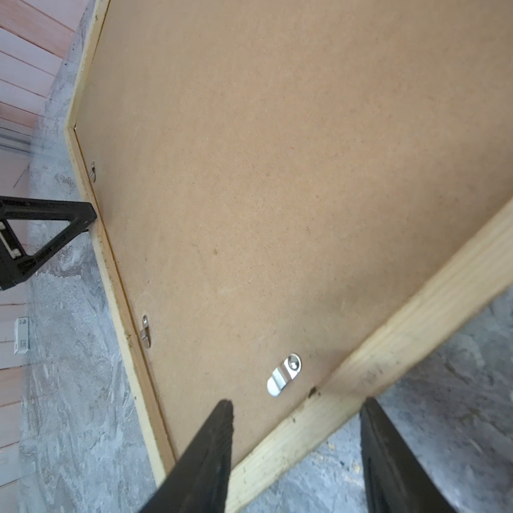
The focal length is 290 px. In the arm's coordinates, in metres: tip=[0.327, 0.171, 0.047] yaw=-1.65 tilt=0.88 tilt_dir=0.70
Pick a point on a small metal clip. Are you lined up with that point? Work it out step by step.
Small metal clip: pixel (287, 369)
Where the gripper would land, going straight down: (325, 397)
Gap right in the picture ~ -0.025 m
Gap up in the picture ~ 0.004 m
Picture right, in the arm's axes = (cos(yaw), sin(yaw)) = (cos(-1.65), sin(-1.65)) = (-0.079, -0.997)
Picture up, in the arm's axes = (-sin(yaw), cos(yaw)) = (0.997, -0.079)
Move = gap right * picture right + gap up * picture up = -0.025 * (-0.079, -0.997) + 0.004 * (0.997, -0.079) = (0.006, 0.025) m
Target = tip + move = (0.327, 0.171) + (0.006, 0.025) = (0.333, 0.196) m
Distance to move = sqrt(0.006**2 + 0.025**2) = 0.026 m
Lined up (within 0.02 m)? 0.026 >= 0.02, so no
